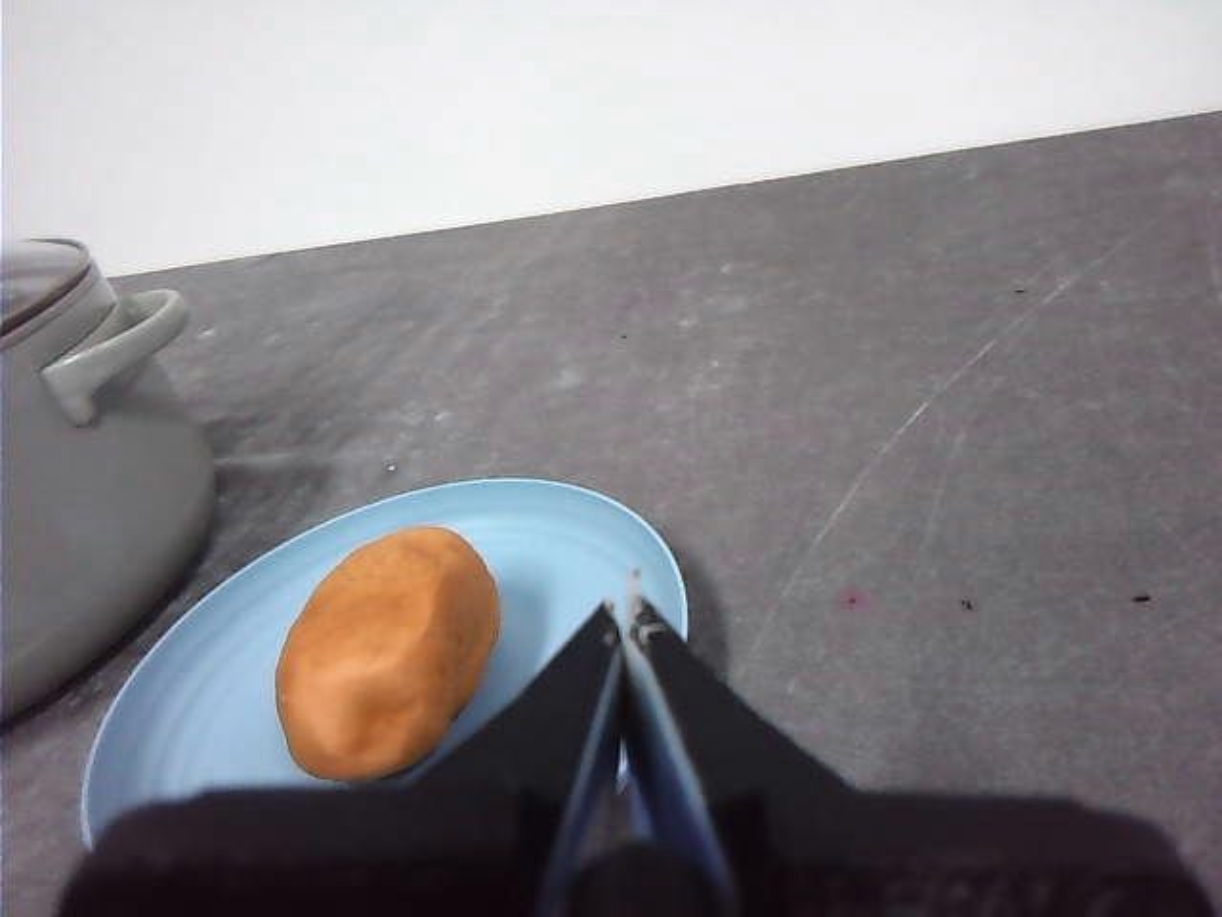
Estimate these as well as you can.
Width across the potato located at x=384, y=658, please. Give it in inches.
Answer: 2.3
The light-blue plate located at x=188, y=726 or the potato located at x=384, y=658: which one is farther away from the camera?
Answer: light-blue plate
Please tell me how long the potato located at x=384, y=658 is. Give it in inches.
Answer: 3.3
